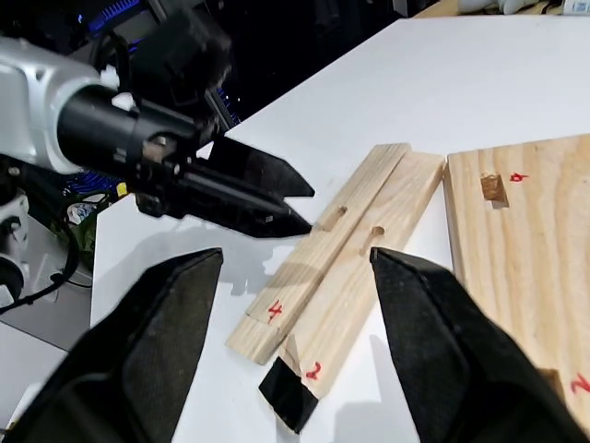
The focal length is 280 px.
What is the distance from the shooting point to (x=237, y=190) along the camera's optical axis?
0.489ft

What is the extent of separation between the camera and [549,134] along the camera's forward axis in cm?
24.0

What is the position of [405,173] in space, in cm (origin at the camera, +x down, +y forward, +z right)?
(-5.7, 24.7, 9.7)

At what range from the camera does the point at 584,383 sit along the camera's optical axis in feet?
0.380

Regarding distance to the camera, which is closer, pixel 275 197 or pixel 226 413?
pixel 275 197

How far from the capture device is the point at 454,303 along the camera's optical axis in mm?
62

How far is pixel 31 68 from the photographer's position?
0.458 ft

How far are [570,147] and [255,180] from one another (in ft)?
0.733

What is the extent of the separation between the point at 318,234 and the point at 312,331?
0.086 m

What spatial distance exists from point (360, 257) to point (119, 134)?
0.167m

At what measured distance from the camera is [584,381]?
116mm

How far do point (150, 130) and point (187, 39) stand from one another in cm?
4.7

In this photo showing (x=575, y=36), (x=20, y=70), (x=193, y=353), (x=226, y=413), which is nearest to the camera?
(x=193, y=353)

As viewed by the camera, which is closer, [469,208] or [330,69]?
[469,208]

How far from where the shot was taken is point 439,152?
278 millimetres

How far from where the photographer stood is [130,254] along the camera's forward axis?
37.6 cm

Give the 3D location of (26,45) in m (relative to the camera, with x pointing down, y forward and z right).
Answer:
(-0.105, 0.148, -0.147)

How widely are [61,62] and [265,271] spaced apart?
19.5cm

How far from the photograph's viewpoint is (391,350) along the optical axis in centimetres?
8.7

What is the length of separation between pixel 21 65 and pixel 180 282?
0.530ft

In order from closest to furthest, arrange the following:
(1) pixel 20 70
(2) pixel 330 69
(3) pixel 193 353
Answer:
(3) pixel 193 353
(1) pixel 20 70
(2) pixel 330 69

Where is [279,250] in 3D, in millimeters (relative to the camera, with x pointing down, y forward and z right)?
(13, 272, -14)
